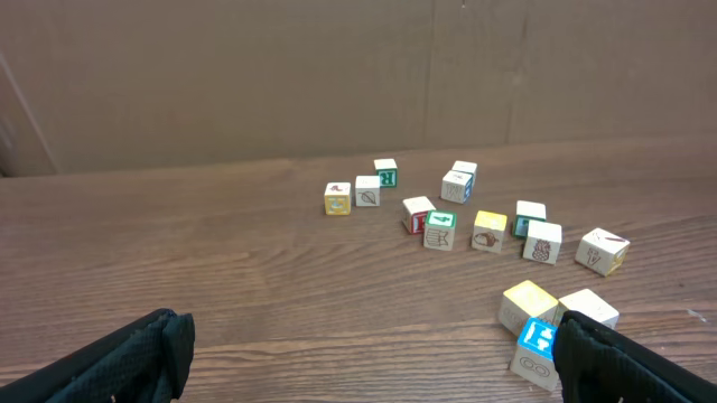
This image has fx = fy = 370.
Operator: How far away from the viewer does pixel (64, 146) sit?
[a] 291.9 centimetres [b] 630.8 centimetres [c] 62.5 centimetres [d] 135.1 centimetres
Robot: c
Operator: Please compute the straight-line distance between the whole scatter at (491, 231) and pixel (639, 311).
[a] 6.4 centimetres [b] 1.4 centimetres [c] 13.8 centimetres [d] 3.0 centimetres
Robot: c
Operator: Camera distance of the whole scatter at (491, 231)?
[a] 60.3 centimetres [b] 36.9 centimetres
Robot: b
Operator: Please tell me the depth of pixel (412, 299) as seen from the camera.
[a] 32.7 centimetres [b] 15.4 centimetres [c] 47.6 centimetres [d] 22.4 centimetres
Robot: a
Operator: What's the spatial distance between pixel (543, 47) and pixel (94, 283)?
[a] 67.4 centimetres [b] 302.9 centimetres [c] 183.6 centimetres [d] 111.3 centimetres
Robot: a
